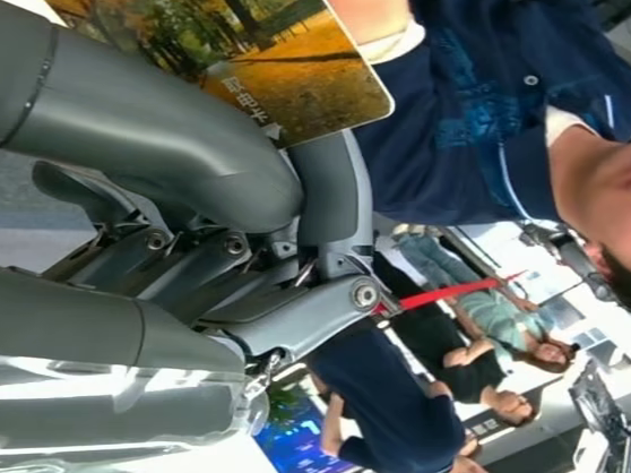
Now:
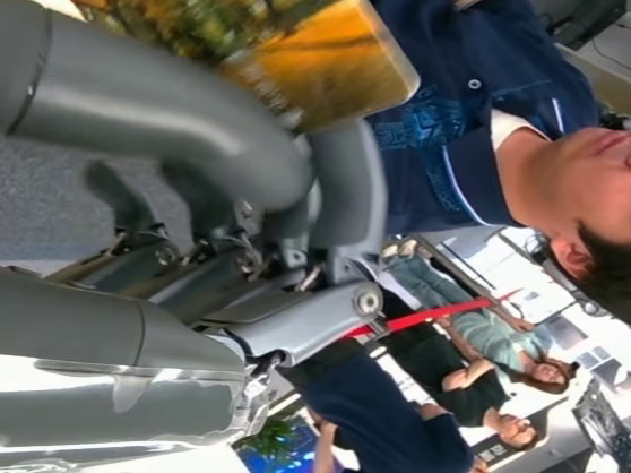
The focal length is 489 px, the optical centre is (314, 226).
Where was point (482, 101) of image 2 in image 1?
[539, 98]
